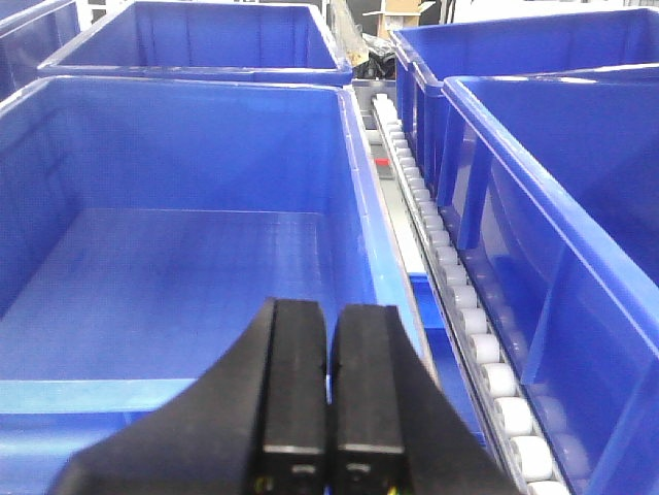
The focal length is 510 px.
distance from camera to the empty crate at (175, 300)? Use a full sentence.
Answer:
The empty crate at (175, 300) is at a depth of 485 mm.
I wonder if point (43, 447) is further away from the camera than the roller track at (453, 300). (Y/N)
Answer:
N
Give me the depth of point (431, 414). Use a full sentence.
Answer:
The depth of point (431, 414) is 84 mm.
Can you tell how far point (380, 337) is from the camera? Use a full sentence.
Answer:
Measured from the camera, point (380, 337) is 106 mm away.
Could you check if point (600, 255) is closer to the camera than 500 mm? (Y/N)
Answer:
Y
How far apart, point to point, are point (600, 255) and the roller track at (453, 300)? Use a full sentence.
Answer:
Measured point to point, point (600, 255) and the roller track at (453, 300) are 250 mm apart.
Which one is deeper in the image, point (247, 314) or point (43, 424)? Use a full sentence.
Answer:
Seen from the camera, of point (43, 424) and point (247, 314) the further one is point (247, 314).
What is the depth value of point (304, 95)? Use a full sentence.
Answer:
Looking through the camera, point (304, 95) is about 550 mm away.
